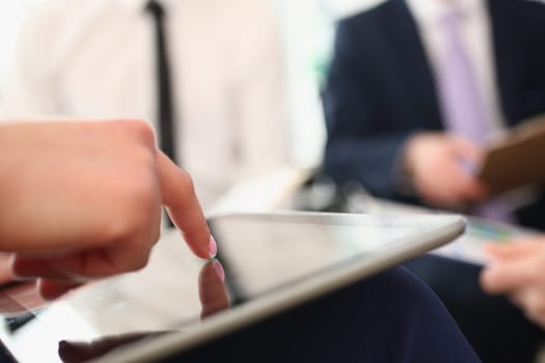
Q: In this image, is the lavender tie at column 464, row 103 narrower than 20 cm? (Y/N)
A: Y
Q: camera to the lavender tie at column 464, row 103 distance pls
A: The distance between the lens and the lavender tie at column 464, row 103 is 149.2 cm.
